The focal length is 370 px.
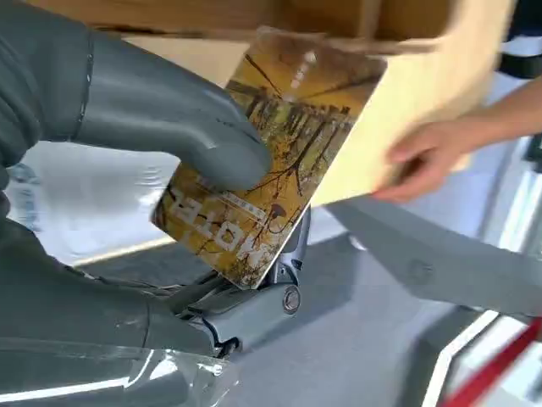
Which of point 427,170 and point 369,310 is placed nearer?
point 427,170

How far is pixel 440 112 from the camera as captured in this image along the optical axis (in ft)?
1.513

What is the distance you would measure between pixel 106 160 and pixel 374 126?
27.8 centimetres

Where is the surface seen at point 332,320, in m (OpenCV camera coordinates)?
(0.329, 0.631, 1.971)

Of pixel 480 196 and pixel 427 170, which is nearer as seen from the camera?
pixel 427 170

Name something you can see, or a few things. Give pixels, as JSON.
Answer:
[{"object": "card", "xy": [301, 151]}]

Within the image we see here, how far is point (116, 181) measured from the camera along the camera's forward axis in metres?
0.203

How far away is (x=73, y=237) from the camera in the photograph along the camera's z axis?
204mm

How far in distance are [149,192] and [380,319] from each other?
239.2 centimetres

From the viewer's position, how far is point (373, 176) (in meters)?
0.414

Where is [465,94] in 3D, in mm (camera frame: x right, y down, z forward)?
(257, -144, 487)

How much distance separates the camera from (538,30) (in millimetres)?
701

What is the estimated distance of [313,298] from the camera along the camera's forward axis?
5.877ft

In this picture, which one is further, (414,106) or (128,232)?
(414,106)

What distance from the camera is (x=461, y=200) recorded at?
254.5cm

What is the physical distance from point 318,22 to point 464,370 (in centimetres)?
313.2

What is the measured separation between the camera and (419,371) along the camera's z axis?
2.872 meters

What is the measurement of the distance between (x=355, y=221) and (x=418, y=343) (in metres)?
2.035
